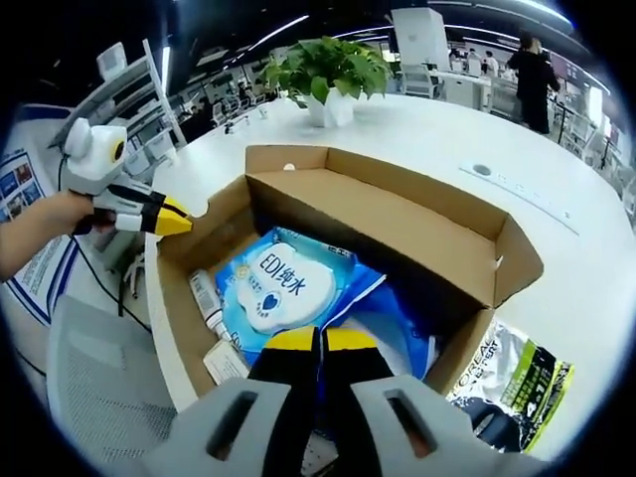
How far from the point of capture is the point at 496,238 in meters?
0.177

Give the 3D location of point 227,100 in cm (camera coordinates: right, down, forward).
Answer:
(-257.7, -377.8, 459.7)

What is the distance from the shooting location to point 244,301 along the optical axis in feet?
0.545

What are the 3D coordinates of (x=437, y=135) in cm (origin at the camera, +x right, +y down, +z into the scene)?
(30.0, -25.1, 42.3)

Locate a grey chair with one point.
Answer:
(94,388)

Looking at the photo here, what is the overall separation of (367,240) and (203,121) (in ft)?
9.923

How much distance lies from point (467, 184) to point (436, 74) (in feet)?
10.097

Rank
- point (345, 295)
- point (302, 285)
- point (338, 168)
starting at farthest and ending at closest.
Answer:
point (338, 168), point (302, 285), point (345, 295)

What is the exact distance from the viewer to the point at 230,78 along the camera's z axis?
4.518 metres

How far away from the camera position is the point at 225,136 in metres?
0.914

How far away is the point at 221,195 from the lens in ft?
0.798

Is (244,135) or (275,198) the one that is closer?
(275,198)

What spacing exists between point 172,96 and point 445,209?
7.066 meters

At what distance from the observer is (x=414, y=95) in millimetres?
2383

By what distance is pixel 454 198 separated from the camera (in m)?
0.211

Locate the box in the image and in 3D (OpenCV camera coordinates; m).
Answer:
[397, 234], at (0.060, -0.001, 0.150)

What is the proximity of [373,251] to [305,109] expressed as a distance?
3.142 ft

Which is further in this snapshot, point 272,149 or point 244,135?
point 244,135

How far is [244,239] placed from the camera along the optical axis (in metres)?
0.294
